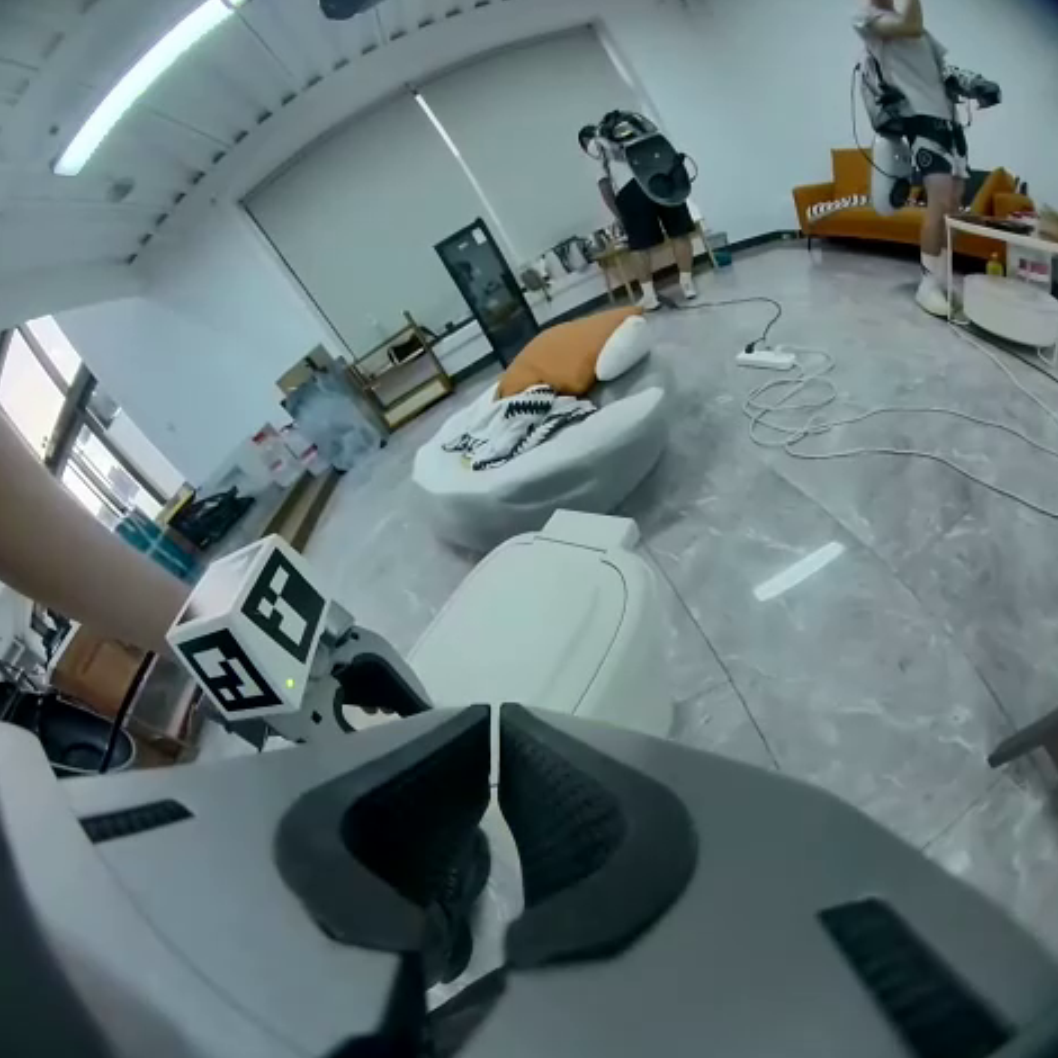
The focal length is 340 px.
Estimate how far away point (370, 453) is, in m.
2.754
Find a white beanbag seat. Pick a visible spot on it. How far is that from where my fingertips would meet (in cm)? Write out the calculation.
Where the fingertips would meet: pixel (480, 704), depth ≈ 10.7 cm
White beanbag seat: pixel (595, 464), depth ≈ 75.4 cm
Forward = object depth - fingertip depth = 75.4 - 10.7 = 64.7 cm
Right of the fingertips ≈ 22.1 cm
Down from the fingertips ≈ -23.4 cm
Straight-line distance = √(forward² + right² + down²) = √(64.7² + 22.1² + (-23.4)²) = 72.3 cm
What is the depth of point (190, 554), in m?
3.096
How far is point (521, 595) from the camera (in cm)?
33.9
